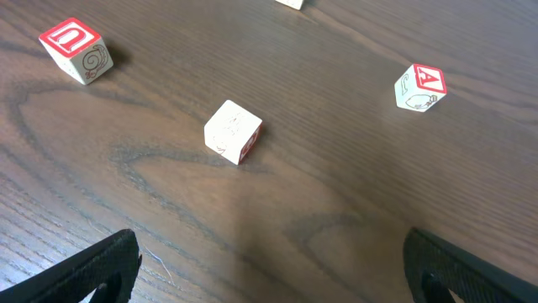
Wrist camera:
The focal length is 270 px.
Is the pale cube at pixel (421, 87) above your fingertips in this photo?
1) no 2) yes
2) yes
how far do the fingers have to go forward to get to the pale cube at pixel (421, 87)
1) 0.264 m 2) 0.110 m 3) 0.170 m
3) 0.170 m
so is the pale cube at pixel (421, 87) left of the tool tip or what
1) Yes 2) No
2) No
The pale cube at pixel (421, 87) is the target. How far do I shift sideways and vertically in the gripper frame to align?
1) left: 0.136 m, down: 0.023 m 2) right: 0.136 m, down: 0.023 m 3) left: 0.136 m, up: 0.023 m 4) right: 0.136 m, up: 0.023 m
4) right: 0.136 m, up: 0.023 m
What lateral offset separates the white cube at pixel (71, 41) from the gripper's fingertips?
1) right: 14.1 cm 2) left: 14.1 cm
2) left: 14.1 cm
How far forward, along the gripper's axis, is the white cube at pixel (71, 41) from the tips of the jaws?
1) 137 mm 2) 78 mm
1) 137 mm
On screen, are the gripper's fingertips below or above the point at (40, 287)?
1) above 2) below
1) above
